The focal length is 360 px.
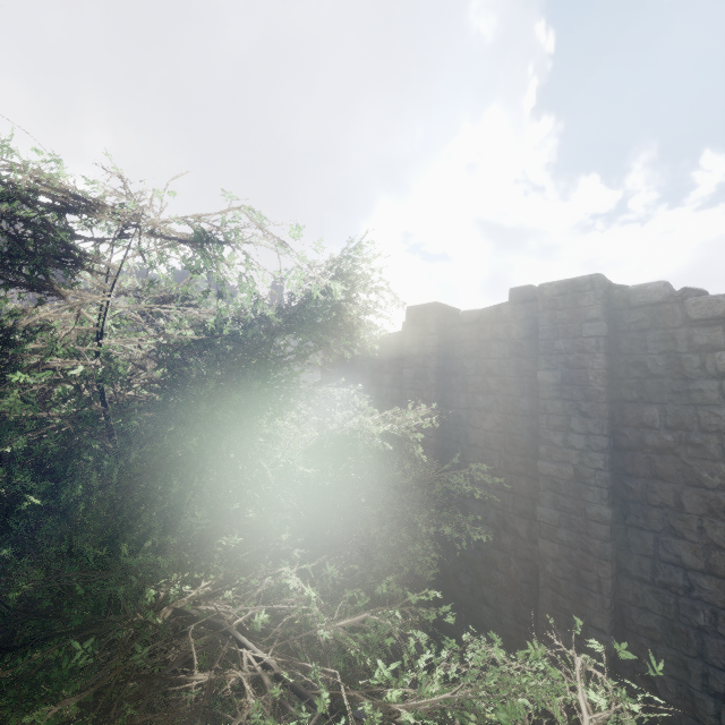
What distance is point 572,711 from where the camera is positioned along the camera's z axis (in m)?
7.05

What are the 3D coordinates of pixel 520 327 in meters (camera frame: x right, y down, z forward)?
(3.97, -0.87, 9.12)

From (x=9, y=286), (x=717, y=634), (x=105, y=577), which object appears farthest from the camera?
(x=717, y=634)

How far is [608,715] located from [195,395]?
3712mm

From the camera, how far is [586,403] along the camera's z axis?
745cm

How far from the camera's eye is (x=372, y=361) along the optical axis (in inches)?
531

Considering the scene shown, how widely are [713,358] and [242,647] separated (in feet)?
27.0

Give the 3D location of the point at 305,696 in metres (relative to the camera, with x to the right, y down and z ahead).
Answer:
(-0.33, 1.93, 2.09)

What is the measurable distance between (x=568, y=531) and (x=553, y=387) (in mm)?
2966

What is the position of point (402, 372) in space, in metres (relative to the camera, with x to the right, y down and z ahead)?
(1.35, 0.32, 12.16)

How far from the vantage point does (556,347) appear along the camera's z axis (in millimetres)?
8008

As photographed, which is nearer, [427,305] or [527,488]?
[527,488]

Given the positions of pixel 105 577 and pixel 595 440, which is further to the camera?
pixel 595 440

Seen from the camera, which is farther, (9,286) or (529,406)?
(529,406)

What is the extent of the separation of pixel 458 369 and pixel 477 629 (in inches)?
261

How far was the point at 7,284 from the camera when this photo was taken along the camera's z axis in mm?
2070

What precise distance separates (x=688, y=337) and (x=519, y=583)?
6350 mm

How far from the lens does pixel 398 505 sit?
5465mm

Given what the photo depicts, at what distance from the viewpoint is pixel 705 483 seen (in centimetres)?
626

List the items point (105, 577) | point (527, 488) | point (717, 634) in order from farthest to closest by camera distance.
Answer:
1. point (527, 488)
2. point (717, 634)
3. point (105, 577)

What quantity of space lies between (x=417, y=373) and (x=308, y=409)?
541 cm

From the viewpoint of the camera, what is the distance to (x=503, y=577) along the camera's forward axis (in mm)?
8766

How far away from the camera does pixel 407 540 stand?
5.02 metres
